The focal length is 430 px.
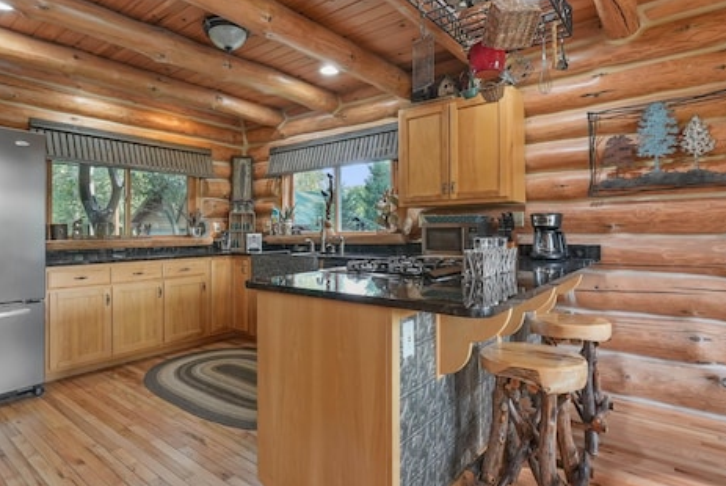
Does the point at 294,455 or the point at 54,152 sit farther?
the point at 54,152

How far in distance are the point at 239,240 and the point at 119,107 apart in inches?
80.6

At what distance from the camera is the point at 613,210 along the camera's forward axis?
3.10 metres

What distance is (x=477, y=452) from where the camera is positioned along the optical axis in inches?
92.7

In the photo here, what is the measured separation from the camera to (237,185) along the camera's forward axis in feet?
17.7

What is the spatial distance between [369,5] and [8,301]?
3362 mm

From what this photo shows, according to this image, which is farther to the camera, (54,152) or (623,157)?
(54,152)

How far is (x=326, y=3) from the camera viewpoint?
9.19 feet

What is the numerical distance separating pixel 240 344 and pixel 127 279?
1.39 m

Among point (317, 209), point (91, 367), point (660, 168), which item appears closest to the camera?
point (660, 168)

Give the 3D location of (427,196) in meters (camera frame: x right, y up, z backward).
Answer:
(0.51, 0.38, -3.54)

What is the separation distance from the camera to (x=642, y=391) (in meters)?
3.06

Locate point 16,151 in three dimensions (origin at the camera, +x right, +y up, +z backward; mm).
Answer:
(-2618, 692, -2947)

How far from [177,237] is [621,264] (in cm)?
444

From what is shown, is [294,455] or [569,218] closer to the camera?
[294,455]

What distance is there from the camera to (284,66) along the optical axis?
3871mm

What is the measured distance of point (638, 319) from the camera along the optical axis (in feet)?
10.1

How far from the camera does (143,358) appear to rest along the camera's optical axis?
4.05m

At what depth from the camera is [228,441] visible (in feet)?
8.39

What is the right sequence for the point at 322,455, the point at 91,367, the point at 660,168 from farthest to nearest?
the point at 91,367 → the point at 660,168 → the point at 322,455

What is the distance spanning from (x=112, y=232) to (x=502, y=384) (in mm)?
4193

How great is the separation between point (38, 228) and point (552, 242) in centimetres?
380

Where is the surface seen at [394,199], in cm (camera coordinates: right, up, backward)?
(29, 43, -425)
